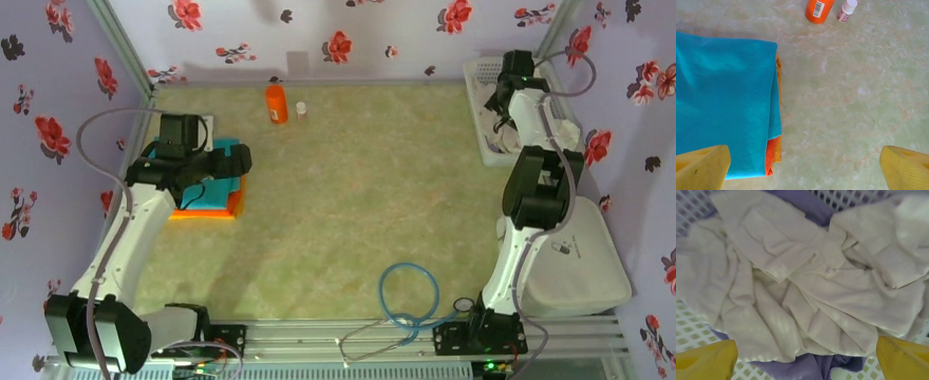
Prompt: Question for the scene: gripper goes 80 millimetres ahead in its facing direction — is the lattice basket at (687, 326) still beyond it?
Response: No.

Prompt: What forward distance along the approach axis separates the fingertips from the white tee at (794, 289)? In millimetres, please. A rough figure will do. Tell me briefly.
Response: 100 millimetres ahead.

Prompt: Is the white tee at (794, 289) positioned to the left or right of the gripper in this frame? Tell me briefly.
Response: Left.

